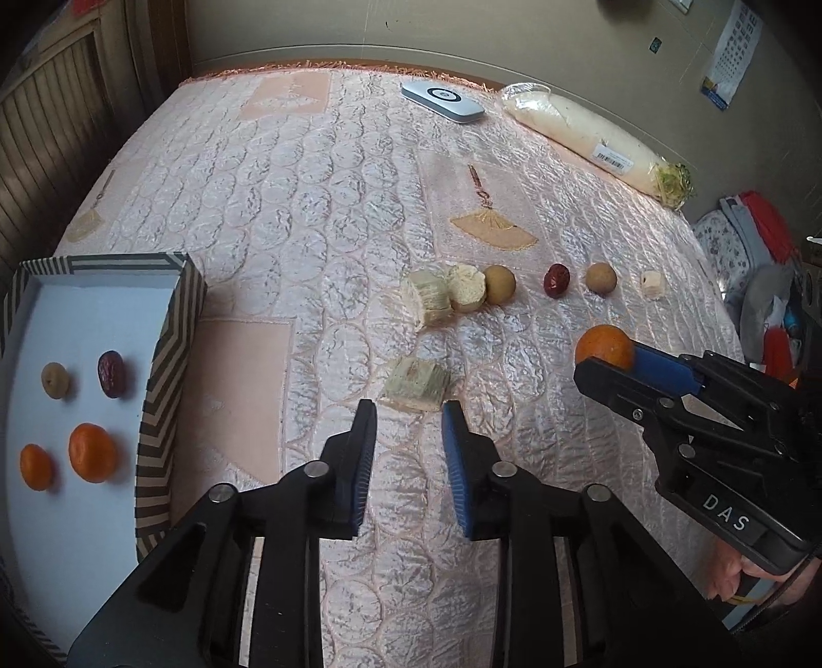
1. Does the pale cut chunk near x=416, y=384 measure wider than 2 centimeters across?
Yes
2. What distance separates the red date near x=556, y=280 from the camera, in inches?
8.2 inches
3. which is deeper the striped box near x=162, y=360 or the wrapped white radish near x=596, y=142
The wrapped white radish
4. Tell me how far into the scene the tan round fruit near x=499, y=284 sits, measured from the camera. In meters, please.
0.190 meters
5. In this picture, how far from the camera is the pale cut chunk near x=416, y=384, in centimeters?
16.8 centimeters
